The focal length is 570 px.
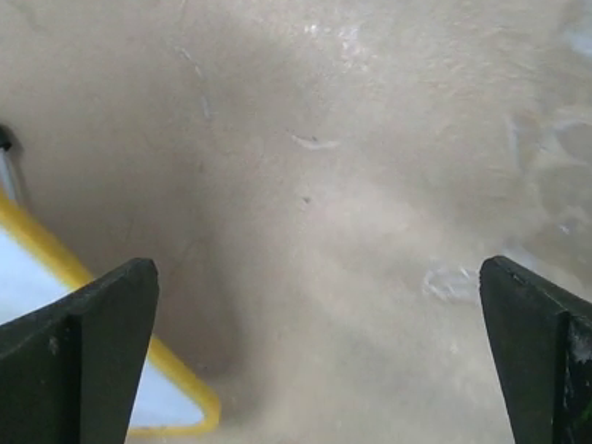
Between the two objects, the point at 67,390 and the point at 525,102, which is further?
the point at 525,102

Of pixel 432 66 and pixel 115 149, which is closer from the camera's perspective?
pixel 432 66

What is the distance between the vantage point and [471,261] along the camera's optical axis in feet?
0.635

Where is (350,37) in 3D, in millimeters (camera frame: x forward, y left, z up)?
(195, -19, 64)

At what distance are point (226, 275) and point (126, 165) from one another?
64mm

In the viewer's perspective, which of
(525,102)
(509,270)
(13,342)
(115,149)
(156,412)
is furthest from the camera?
(115,149)

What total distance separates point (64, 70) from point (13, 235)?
110mm

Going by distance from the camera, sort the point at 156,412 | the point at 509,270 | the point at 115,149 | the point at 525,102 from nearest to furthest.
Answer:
the point at 509,270 < the point at 525,102 < the point at 156,412 < the point at 115,149

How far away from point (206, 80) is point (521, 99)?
11.5cm

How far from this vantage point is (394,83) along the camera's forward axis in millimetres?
192

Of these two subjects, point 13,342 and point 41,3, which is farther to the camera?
point 41,3

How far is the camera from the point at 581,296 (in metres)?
0.181

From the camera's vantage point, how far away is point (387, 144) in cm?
19.7

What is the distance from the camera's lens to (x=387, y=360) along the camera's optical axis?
21.3 cm

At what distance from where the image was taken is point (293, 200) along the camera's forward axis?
216mm

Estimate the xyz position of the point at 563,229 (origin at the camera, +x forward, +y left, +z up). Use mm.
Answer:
(179, -86, -2)

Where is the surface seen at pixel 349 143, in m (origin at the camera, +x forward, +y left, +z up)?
(0.202, -0.019, 0.028)

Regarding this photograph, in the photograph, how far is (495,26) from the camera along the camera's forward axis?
176mm

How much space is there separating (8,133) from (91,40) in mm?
66

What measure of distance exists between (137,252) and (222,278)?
42 mm

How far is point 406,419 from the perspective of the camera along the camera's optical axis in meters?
0.215

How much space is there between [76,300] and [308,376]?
0.437 feet

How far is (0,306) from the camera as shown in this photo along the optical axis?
0.620ft
